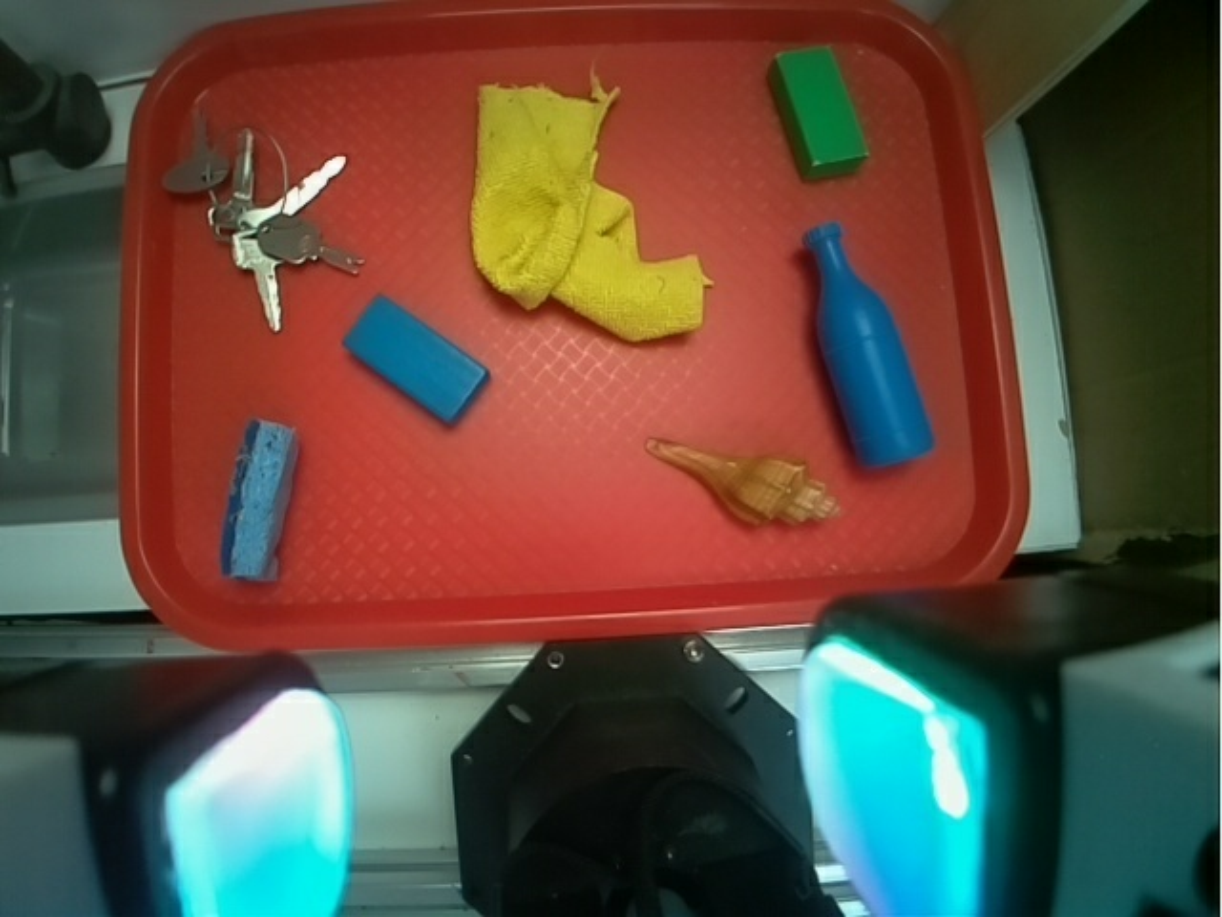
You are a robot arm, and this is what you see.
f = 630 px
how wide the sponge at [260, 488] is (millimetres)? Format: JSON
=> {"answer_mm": 23}
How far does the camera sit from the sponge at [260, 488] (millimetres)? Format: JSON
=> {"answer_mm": 263}
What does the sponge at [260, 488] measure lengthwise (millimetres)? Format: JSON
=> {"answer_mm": 67}
